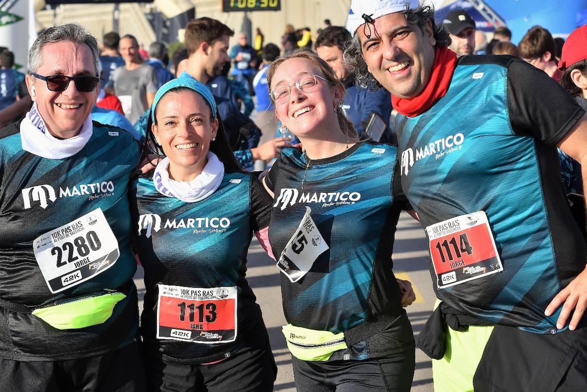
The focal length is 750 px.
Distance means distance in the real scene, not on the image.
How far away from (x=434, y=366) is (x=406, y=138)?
83cm

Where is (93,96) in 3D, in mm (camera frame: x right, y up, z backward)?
(-738, 368, -2761)

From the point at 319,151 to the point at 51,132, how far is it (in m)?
0.98

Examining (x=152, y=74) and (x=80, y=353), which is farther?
(x=152, y=74)

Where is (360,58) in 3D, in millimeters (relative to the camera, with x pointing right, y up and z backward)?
(252, 517, -2842)

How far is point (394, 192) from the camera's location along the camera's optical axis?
272 cm

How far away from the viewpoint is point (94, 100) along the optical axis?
9.18 ft

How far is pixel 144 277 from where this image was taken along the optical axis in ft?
9.75

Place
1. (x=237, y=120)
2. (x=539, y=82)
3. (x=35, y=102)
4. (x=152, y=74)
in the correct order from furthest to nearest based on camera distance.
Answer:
(x=152, y=74)
(x=237, y=120)
(x=35, y=102)
(x=539, y=82)

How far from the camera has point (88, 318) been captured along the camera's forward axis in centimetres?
265

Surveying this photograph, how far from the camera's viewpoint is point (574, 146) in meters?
2.28

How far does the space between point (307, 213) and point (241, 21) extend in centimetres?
3562

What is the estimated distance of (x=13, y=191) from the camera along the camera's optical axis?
103 inches

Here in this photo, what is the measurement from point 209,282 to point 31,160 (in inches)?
30.6

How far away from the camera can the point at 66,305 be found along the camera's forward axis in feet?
8.69

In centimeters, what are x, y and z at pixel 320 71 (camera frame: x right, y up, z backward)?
(10, 48, -290)

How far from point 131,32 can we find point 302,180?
151ft

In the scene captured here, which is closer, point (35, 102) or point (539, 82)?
point (539, 82)

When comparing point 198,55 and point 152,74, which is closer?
point 198,55

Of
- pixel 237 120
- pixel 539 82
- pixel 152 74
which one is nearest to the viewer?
pixel 539 82

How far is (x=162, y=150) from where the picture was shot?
10.1 feet

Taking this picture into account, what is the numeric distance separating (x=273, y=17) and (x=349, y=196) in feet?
120

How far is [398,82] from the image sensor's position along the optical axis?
98.7 inches
